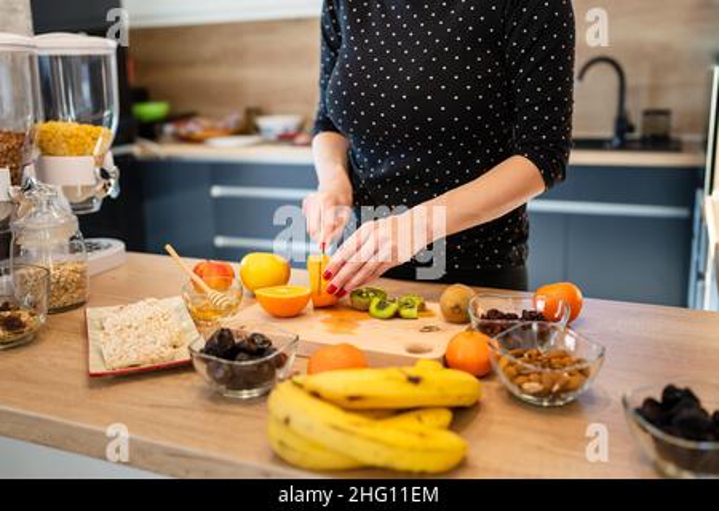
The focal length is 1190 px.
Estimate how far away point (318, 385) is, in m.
1.188
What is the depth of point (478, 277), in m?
1.781
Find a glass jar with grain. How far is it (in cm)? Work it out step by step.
Location: (51, 243)
Opposite edges: (29, 182), (74, 307)
Span in the image = √((74 - 29)² + (307 - 182)²) = 133 px
Actual span ≈ 18.0 cm
Distance from the camera = focal length · actual span / span in the image = 1190 · 18.0 / 133 = 161.1 cm
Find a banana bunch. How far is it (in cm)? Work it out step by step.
Location: (373, 423)
Opposite edges: (269, 423), (475, 401)
Span in the image = √((475 - 269)² + (423 - 401)²) = 207 px
Actual span ≈ 20.0 cm
Distance from the camera = focal length · actual span / span in the image = 1190 · 20.0 / 207 = 115.0 cm
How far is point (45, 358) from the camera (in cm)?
143.0
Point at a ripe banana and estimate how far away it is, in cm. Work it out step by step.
Location: (365, 435)
Opposite edges: (269, 404), (459, 462)
Span in the image = √((459 - 269)² + (462 - 404)²) = 199 px
Actual span ≈ 19.0 cm
Distance from the camera = focal length · actual span / span in the image = 1190 · 19.0 / 199 = 113.6 cm
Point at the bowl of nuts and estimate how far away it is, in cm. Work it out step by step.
Location: (545, 363)
Opposite edges: (491, 355), (598, 369)
Span in the image = √((598 - 491)² + (369 - 355)²) = 108 px
Actual span ≈ 11.6 cm
Distance from the camera = focal length · actual span / span in the image = 1190 · 11.6 / 108 = 127.8 cm
